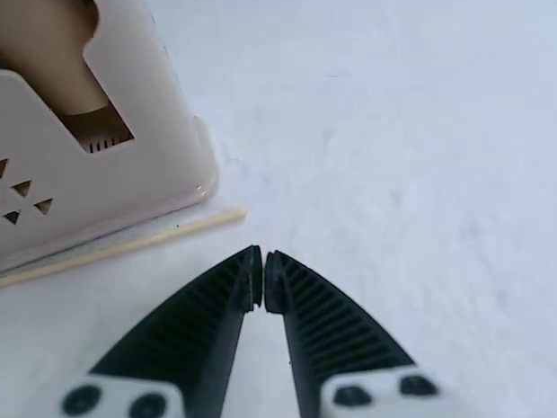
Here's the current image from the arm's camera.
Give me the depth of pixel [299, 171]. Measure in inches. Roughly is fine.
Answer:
I'd say 10 inches.
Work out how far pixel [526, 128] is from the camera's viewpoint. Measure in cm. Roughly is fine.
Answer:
Its depth is about 24 centimeters.
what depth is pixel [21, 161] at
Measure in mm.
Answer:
It's about 170 millimeters away.
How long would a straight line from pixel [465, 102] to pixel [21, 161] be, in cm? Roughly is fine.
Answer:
~24 centimeters
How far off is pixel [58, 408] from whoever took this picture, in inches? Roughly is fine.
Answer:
Somewhere near 3 inches.
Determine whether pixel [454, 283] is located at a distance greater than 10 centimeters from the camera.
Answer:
Yep
